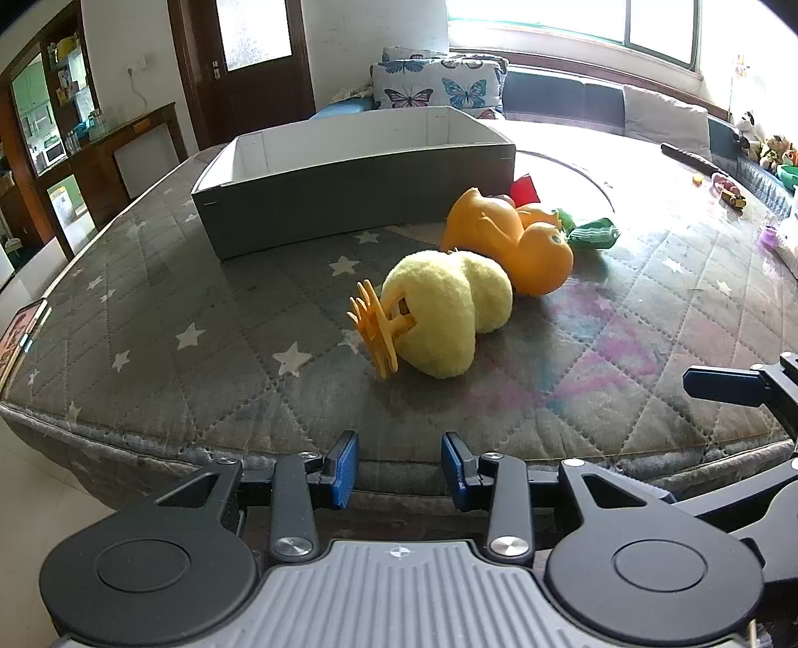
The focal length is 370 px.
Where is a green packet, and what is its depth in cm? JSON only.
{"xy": [597, 235], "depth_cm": 25.2}
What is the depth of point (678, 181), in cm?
43.0
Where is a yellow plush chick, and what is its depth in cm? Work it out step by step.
Position in the image: (439, 300)
Edges: (408, 256), (465, 370)
Apparent size = sqrt((465 - 408)**2 + (370 - 256)**2) = 127 px
Physical size ~ 6.4 cm
Distance from the camera = focal length * physical size / apparent size = 370 * 6.4 / 127 = 18.6 cm
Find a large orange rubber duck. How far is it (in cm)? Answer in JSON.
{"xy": [524, 239], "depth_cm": 21.7}
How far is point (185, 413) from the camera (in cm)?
19.3
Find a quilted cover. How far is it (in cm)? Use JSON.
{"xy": [167, 358], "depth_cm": 22.5}
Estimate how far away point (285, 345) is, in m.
0.23
